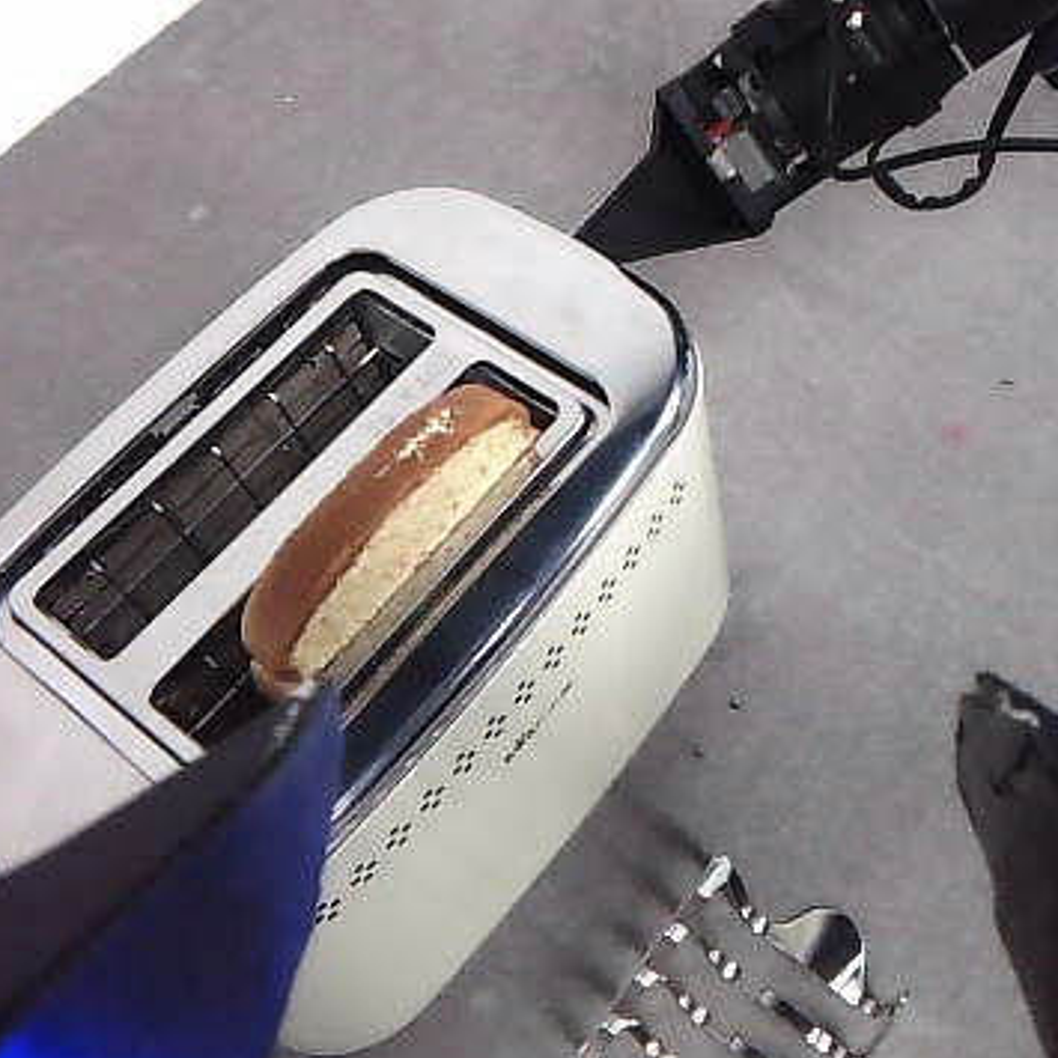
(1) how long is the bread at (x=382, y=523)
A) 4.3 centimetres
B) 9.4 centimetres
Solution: B)
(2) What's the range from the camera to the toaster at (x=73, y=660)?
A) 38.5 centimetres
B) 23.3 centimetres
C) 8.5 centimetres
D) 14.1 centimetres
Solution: A)
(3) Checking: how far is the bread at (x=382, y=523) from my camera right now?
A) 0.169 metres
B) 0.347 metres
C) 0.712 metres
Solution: B)
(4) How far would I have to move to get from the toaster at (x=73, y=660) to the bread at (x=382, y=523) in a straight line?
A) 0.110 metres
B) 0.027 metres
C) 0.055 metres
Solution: A)
